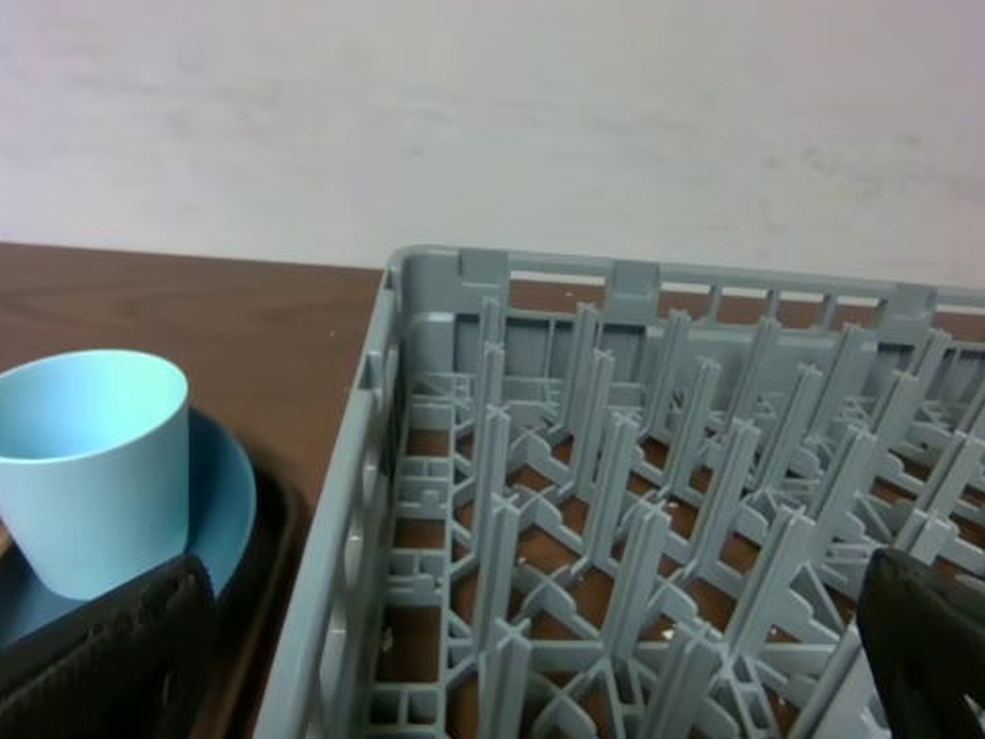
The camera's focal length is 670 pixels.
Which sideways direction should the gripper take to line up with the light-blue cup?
Left
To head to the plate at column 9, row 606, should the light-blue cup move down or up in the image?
Down
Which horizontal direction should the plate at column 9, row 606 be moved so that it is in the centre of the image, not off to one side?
Right
